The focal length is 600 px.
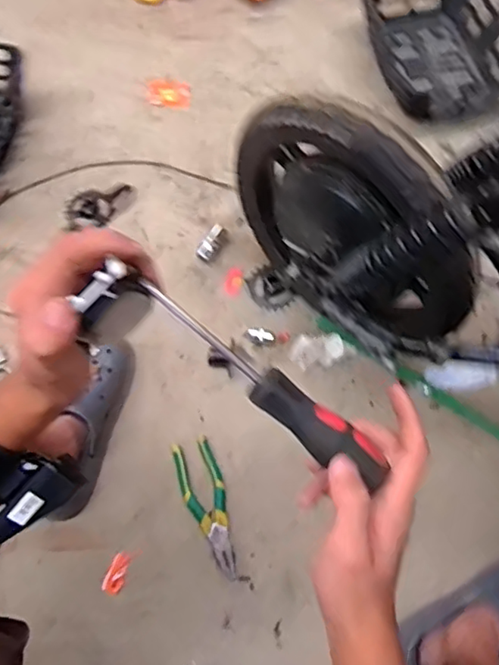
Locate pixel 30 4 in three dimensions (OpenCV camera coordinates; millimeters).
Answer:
(-453, -680, 1219)

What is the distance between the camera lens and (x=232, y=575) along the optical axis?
33.07 inches

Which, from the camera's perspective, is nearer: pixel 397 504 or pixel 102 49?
pixel 397 504

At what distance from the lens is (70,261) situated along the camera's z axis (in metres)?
0.352

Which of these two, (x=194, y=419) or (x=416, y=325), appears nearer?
(x=416, y=325)

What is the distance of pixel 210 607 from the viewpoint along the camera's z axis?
82.8 centimetres

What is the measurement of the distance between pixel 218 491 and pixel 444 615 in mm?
345

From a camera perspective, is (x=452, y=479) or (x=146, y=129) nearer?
(x=452, y=479)

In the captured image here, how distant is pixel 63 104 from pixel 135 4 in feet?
0.930

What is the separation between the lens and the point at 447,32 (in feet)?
4.013

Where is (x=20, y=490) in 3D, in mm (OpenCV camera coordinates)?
(-157, 108, 410)

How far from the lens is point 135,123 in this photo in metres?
1.149

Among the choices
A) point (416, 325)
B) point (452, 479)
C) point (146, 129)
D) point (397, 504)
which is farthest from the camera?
point (146, 129)

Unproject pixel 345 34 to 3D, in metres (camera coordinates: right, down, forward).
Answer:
(0.194, -0.600, 1.189)

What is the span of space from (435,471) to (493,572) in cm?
15.4

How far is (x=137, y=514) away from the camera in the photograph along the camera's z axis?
0.871 metres

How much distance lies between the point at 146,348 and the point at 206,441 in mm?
175

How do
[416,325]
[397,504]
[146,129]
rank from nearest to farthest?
[397,504], [416,325], [146,129]

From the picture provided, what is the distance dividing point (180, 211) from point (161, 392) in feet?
1.109

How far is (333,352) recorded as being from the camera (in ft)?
3.131

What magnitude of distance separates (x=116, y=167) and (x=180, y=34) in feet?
1.098

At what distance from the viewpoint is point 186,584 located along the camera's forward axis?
83.8cm

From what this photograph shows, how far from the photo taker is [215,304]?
1.021m
